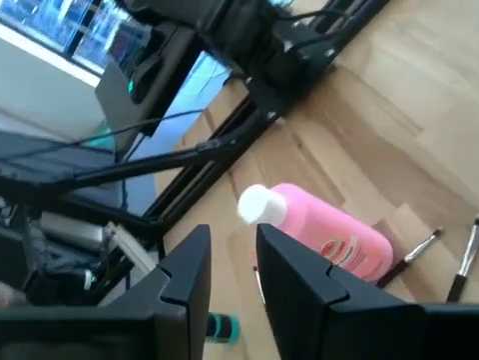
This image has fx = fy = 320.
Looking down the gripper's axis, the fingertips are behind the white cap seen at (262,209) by 9.5 cm.
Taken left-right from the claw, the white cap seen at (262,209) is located 2.5 cm right.
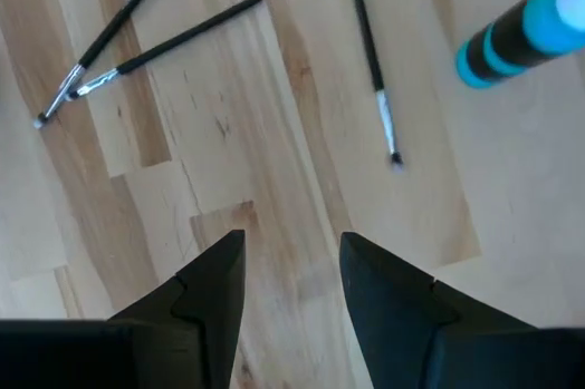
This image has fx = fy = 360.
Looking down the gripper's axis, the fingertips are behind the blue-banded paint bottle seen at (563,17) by 7.0 cm.
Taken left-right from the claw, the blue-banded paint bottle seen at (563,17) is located 11.6 cm right.
